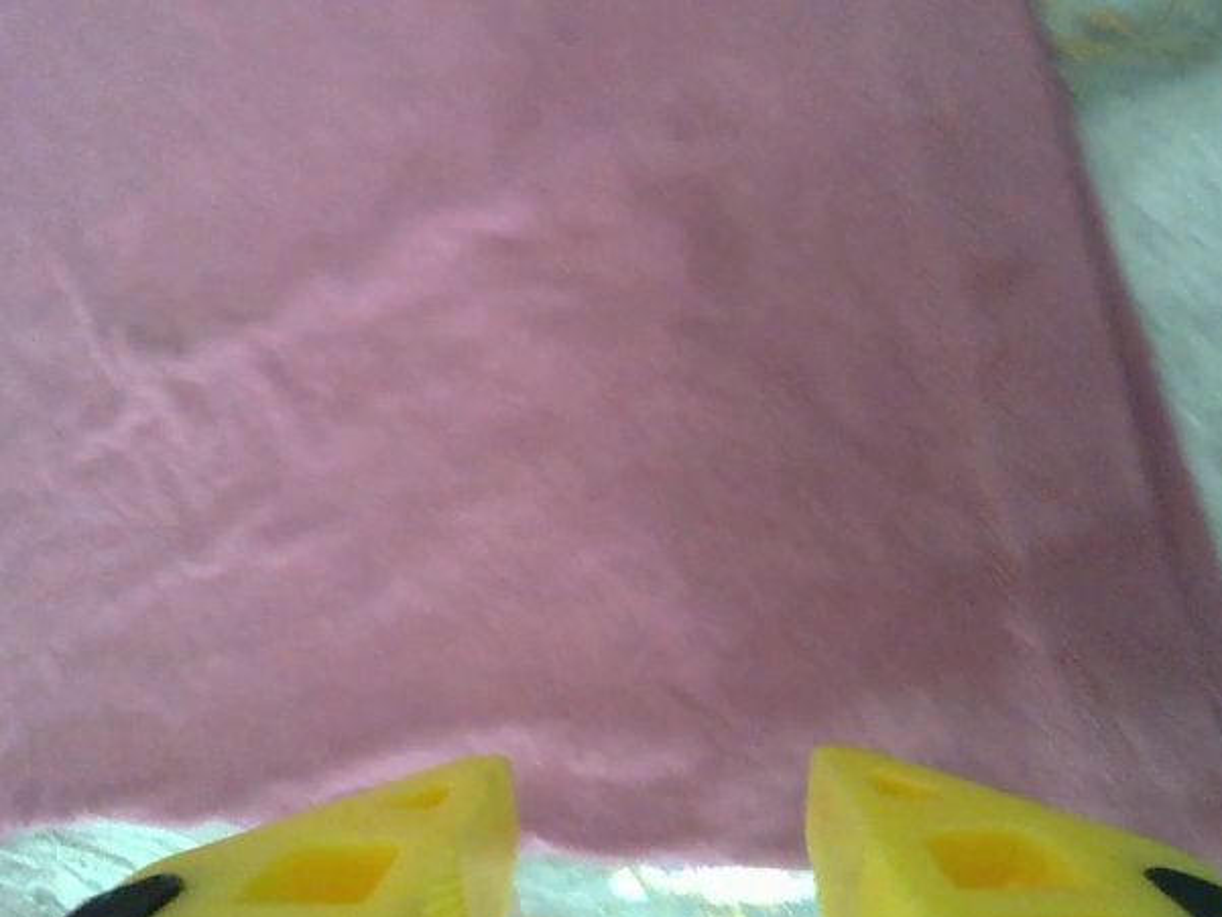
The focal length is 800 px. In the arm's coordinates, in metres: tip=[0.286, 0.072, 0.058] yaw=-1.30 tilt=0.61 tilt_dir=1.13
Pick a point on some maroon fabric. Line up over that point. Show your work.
Maroon fabric: pixel (621, 395)
Spot straight below the gripper: (787, 683)
Offset right in the image ~ -0.030 m
Offset up in the image ~ 0.050 m
Image right, in the arm's axes = (cos(yaw), sin(yaw)) = (cos(-1.30), sin(-1.30)) = (0.267, -0.964)
Image up, in the arm's axes = (-sin(yaw), cos(yaw)) = (0.964, 0.267)
Move = offset right * image right + offset up * image up = -0.030 * (0.267, -0.964) + 0.050 * (0.964, 0.267) = (0.040, 0.042) m
Target = tip + move = (0.286, 0.072) + (0.040, 0.042) = (0.326, 0.114) m
Distance to move = sqrt(0.040**2 + 0.042**2) = 0.058 m
Lined up before the move (within 0.02 m)? 0.058 >= 0.02, so no
